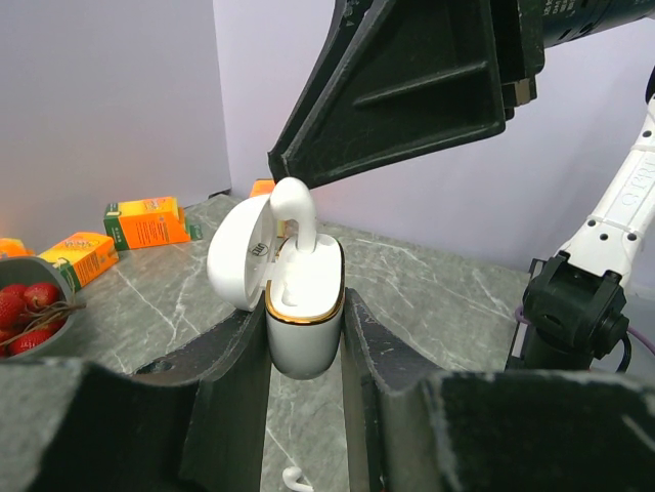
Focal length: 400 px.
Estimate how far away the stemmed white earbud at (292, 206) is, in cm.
13.2
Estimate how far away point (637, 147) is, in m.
0.390
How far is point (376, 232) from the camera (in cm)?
85.1
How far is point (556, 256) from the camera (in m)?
0.403
